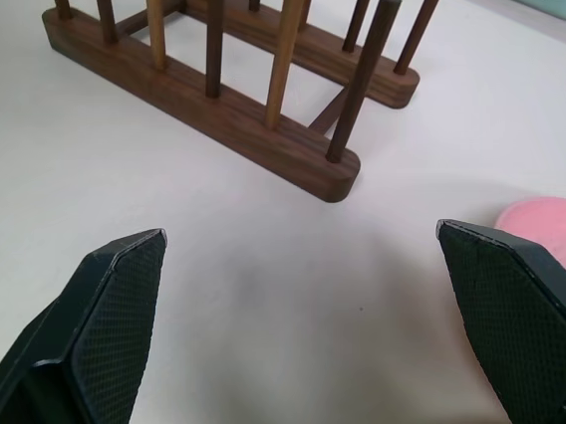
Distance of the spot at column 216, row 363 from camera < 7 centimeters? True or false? false
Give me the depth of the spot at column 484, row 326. 8.3 centimeters
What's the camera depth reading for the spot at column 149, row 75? 21.0 centimeters
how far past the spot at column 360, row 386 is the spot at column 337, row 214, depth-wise 5.1 centimeters
